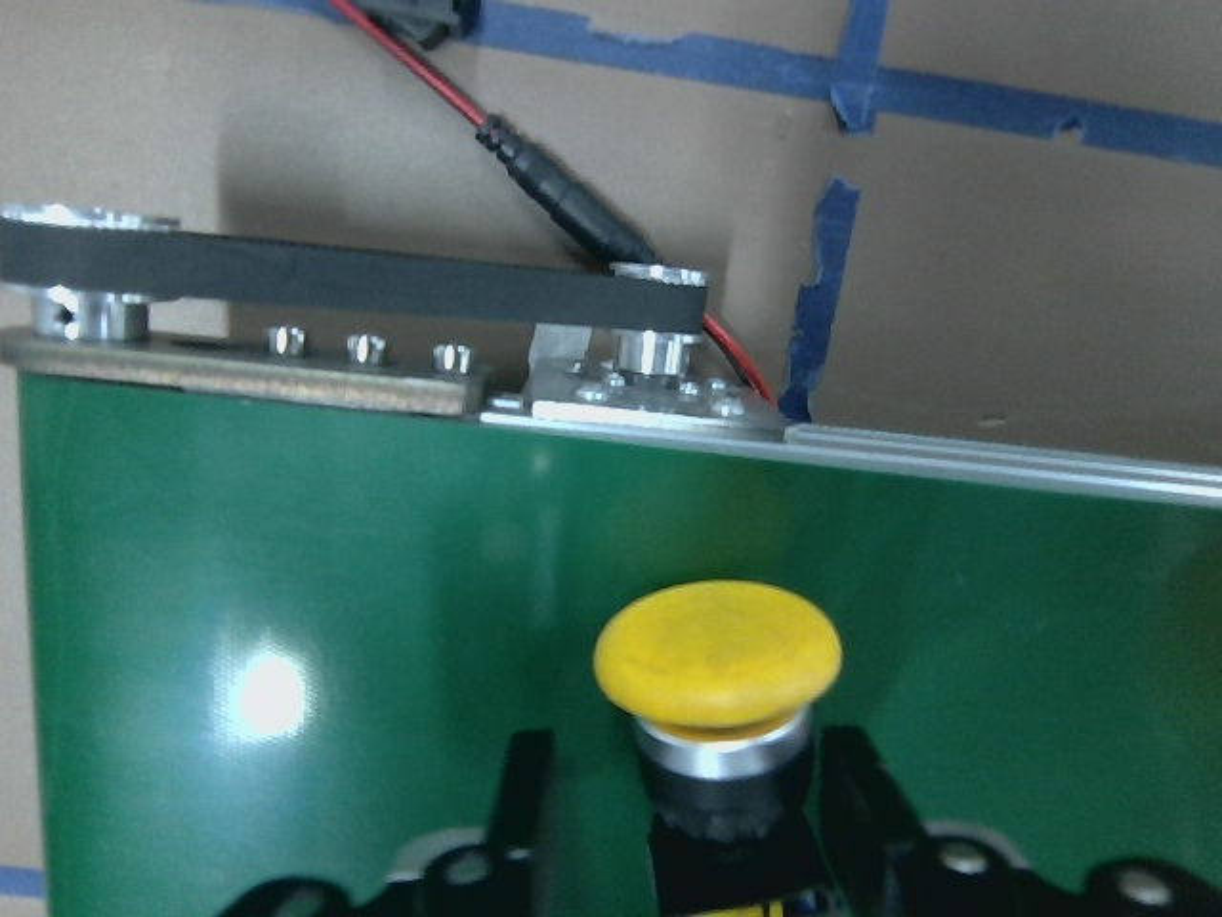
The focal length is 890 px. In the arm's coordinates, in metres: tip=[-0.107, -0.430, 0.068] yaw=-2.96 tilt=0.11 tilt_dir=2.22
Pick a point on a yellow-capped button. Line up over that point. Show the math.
Yellow-capped button: at (718, 654)
Going straight down, the gripper lands at: (684, 779)
Error right in the picture: about 0.004 m
Error up in the picture: about 0.033 m
Picture right, in the arm's axes = (cos(yaw), sin(yaw)) = (cos(-2.96), sin(-2.96)) = (-0.984, -0.181)
Picture up, in the arm's axes = (-sin(yaw), cos(yaw)) = (0.181, -0.984)
Move = error right * picture right + error up * picture up = 0.004 * (-0.984, -0.181) + 0.033 * (0.181, -0.984) = (0.002, -0.033) m
Target = tip + move = (-0.107, -0.430) + (0.002, -0.033) = (-0.105, -0.463) m
Length of the move = sqrt(0.002^2 + (-0.033)^2) = 0.033 m
Already lined up (within 0.02 m)? 0.033 >= 0.02, so no
